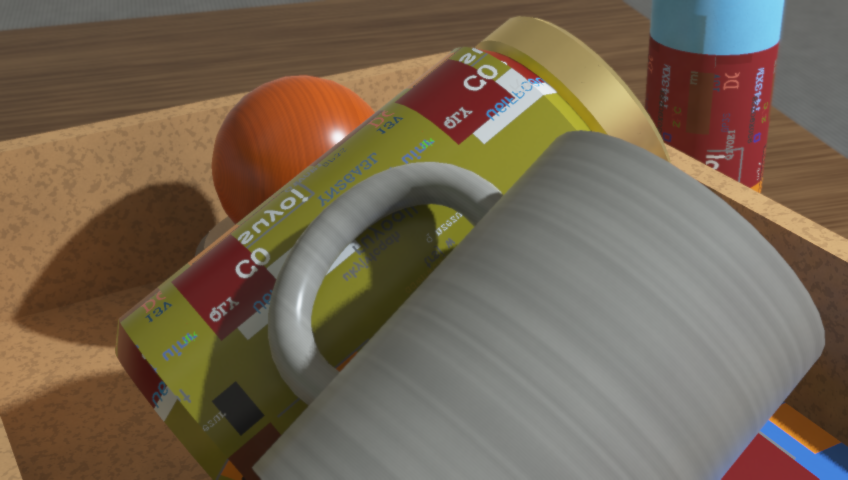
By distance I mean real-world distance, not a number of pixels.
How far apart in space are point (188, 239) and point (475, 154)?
9.47 inches

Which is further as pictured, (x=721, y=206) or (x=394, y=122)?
(x=394, y=122)

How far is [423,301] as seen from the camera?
22.3cm

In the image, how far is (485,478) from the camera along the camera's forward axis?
197 mm

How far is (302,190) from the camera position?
0.946 ft

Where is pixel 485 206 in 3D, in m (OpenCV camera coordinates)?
(0.014, -0.008, 0.257)

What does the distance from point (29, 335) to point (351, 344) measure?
9.25 inches

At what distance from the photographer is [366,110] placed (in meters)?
0.416

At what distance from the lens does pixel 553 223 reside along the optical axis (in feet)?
0.712

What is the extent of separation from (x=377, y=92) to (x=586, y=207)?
0.300 metres

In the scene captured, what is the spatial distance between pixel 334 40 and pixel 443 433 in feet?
2.019

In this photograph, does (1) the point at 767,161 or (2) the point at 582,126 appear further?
(1) the point at 767,161

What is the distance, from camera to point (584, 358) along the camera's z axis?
0.666 feet

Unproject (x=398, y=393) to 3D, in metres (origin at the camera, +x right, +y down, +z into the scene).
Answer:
(-0.005, 0.028, 0.208)

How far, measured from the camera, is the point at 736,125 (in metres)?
0.467

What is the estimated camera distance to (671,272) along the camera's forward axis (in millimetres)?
208

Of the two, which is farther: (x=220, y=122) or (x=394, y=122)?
(x=220, y=122)
